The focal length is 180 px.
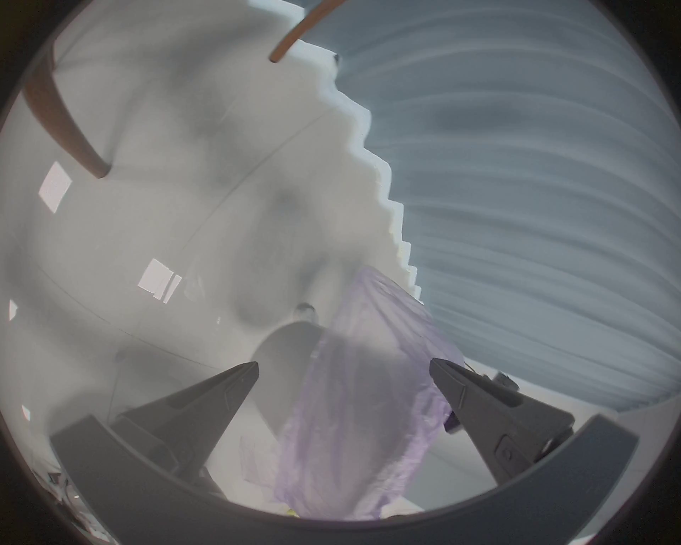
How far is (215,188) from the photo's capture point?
0.983 ft

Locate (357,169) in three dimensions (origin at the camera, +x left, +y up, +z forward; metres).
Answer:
(-0.059, 0.341, 0.555)

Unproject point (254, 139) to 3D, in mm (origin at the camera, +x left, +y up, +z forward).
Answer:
(183, 288, 319)

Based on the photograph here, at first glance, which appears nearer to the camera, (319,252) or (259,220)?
(259,220)

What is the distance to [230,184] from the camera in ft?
1.040

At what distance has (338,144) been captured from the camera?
476mm

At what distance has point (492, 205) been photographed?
41.2 centimetres

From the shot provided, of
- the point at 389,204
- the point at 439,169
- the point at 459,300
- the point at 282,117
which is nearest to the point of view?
the point at 282,117

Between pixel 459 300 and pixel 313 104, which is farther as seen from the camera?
pixel 459 300

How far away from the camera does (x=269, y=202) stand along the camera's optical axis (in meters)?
0.391

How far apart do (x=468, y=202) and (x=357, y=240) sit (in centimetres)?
38.7

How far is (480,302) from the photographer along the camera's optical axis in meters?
0.814

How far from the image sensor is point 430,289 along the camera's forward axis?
1056 mm

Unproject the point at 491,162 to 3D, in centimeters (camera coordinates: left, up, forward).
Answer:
(-40.5, 29.6, 35.6)

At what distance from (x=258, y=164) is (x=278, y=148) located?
2.68 inches

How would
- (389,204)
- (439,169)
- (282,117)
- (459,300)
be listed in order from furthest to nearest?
(459,300) → (389,204) → (439,169) → (282,117)

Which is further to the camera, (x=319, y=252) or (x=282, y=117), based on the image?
(x=319, y=252)

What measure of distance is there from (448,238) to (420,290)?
22.73 inches

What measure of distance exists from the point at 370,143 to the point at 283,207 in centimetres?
33.7

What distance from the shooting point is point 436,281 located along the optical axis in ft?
3.106

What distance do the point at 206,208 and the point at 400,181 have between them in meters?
0.603

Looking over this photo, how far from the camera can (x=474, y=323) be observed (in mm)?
1002

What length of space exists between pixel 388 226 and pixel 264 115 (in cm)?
61.2
